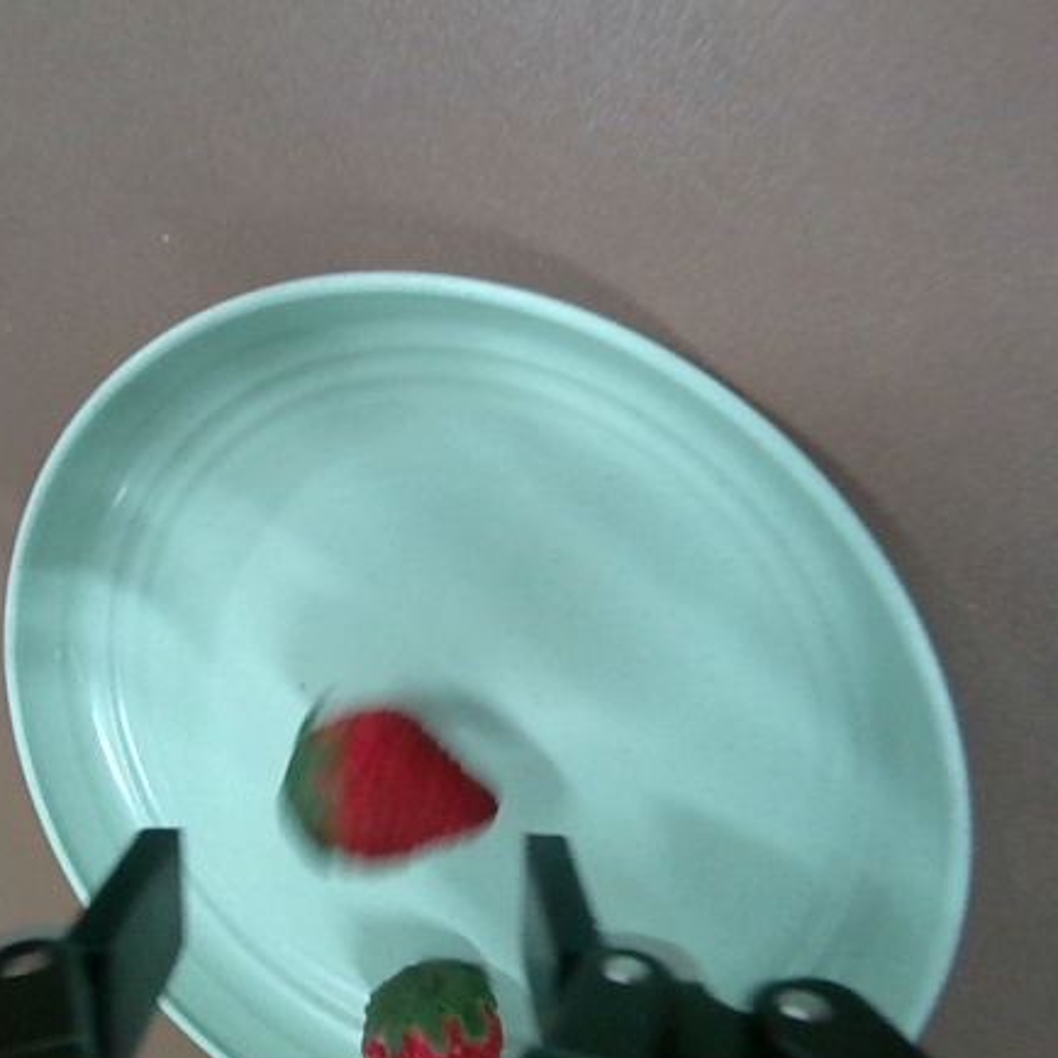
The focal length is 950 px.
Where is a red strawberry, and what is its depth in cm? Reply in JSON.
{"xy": [432, 1022], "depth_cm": 20.6}
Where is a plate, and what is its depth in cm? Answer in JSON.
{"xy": [459, 498], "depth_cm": 18.9}
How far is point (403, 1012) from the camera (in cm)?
21.1
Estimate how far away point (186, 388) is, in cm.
19.1
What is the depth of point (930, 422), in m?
0.156
